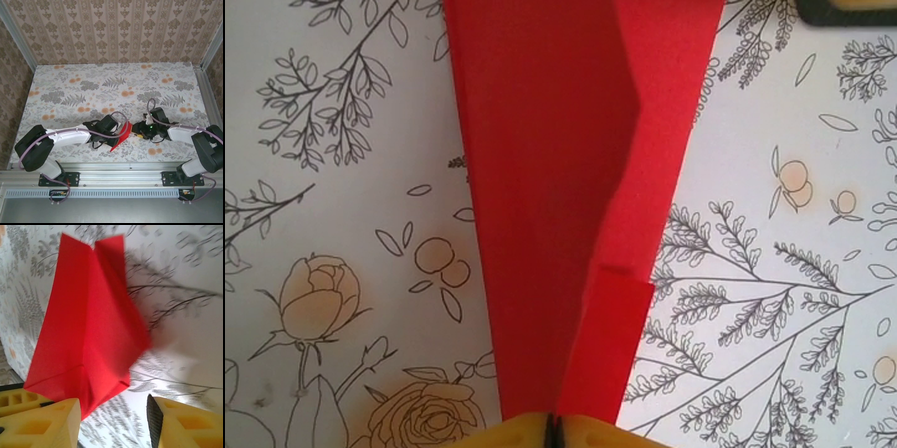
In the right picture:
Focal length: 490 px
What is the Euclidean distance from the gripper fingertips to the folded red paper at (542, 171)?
57 millimeters
